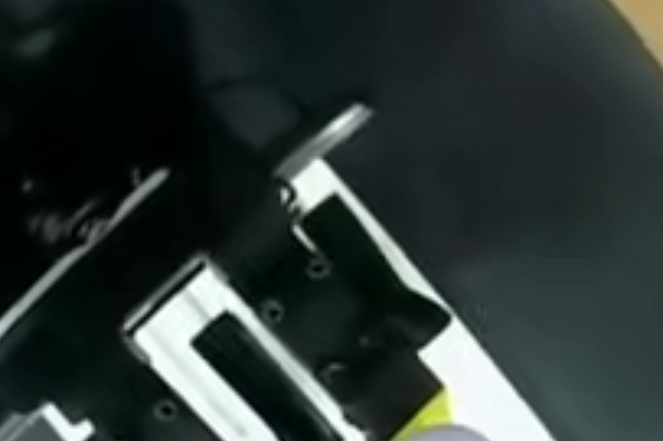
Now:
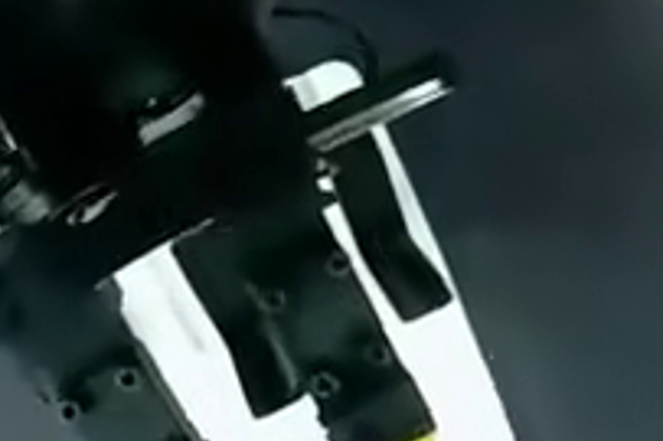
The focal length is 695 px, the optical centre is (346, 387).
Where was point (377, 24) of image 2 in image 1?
[328, 116]
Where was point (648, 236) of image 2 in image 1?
[627, 230]
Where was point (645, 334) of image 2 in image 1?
[654, 320]
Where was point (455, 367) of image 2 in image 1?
[489, 399]
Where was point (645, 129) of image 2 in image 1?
[591, 135]
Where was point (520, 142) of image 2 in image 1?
[485, 181]
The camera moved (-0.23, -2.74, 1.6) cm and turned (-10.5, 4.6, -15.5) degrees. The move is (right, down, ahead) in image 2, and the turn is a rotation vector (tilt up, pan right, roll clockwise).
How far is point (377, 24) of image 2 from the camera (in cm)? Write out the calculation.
In image 1: (328, 116)
Lens distortion: too large to triangulate
Estimated depth ≈ 24.4 cm
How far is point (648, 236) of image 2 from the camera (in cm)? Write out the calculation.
In image 1: (627, 230)
Lens distortion: too large to triangulate
Estimated depth ≈ 28.5 cm
